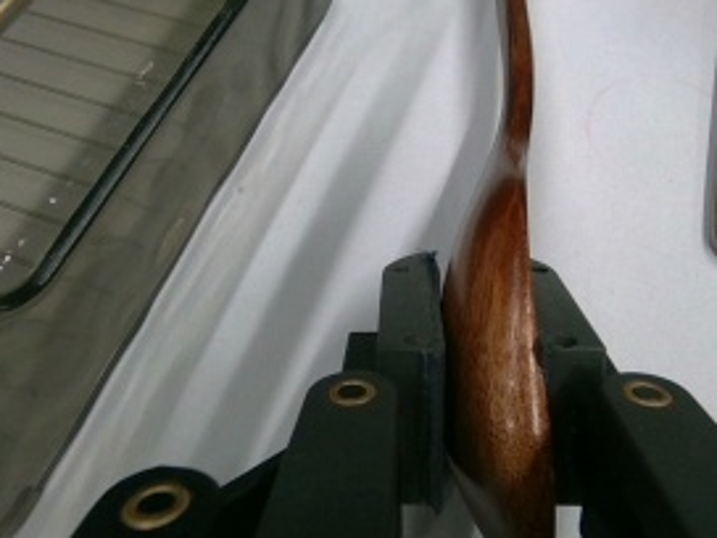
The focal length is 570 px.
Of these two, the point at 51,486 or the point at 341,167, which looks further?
the point at 341,167

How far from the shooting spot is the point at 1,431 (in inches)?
3.56

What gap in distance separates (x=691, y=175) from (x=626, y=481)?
3.79 inches

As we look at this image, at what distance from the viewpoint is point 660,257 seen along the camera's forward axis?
118 millimetres

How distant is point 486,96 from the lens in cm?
14.1

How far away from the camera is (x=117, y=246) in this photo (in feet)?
0.334

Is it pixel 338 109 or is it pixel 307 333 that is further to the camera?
pixel 338 109

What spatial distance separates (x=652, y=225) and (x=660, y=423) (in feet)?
0.245

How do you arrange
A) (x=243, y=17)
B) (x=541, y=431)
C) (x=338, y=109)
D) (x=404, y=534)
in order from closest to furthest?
(x=541, y=431)
(x=404, y=534)
(x=243, y=17)
(x=338, y=109)

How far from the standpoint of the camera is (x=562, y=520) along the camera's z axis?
0.084 meters

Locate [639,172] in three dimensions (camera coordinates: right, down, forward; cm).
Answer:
(6.6, -2.3, 12.8)

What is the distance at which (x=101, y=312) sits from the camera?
4.08 inches

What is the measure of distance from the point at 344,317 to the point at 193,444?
37mm

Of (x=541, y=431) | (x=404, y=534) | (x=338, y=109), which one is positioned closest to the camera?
(x=541, y=431)

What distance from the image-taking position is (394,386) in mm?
71

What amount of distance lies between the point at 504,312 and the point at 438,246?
5.0 cm

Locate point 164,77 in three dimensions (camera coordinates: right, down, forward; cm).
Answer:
(-4.7, -4.7, 14.6)

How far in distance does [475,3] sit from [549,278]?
0.323ft

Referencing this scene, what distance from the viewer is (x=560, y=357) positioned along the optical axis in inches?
2.86

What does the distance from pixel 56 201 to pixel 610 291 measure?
0.122 m

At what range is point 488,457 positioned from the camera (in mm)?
68

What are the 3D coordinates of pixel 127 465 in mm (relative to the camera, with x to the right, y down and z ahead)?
(-42, 36, 108)

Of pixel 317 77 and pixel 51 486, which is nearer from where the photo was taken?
pixel 51 486
